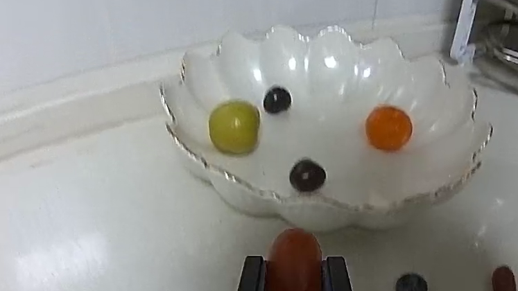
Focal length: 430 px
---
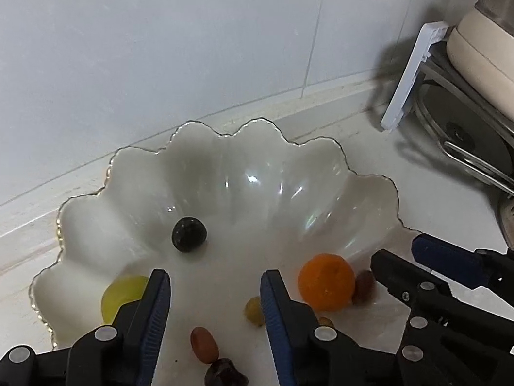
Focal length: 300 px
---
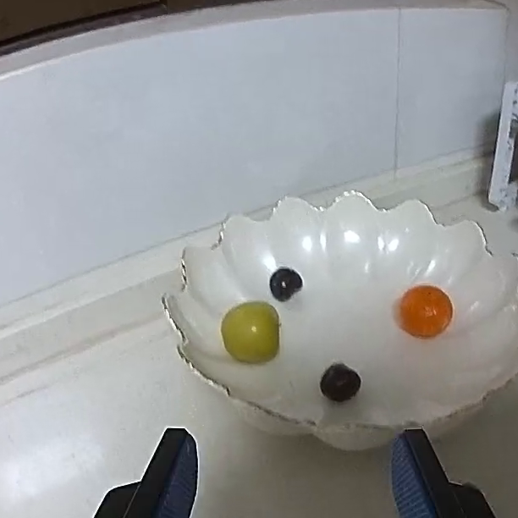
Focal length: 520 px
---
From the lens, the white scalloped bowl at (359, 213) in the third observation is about 49.6 cm away.
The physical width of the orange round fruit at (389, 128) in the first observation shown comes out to 4.5 cm.
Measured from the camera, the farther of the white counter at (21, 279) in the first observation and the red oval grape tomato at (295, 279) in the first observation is the white counter.
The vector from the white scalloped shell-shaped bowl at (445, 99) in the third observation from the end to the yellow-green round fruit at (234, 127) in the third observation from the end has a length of 20.8 cm.
